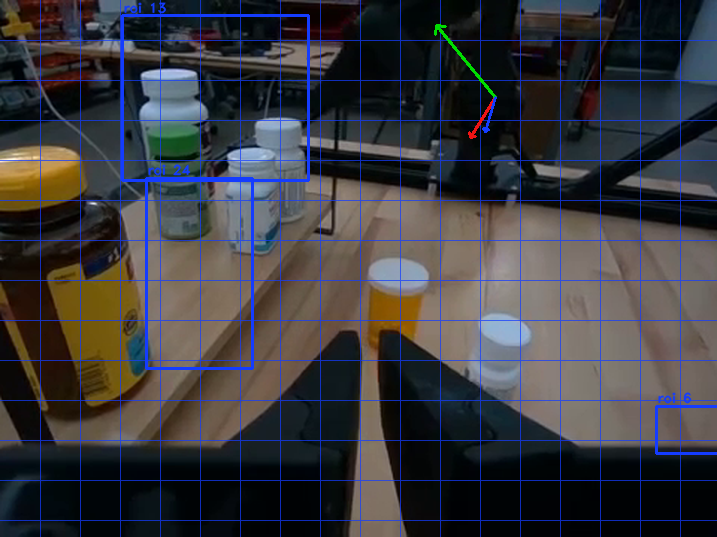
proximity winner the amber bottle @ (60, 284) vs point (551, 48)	amber bottle @ (60, 284)
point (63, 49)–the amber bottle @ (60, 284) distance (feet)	8
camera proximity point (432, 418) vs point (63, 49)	point (432, 418)
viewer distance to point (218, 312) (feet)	1
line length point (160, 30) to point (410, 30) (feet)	8
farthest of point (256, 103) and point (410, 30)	point (256, 103)
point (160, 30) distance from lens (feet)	8
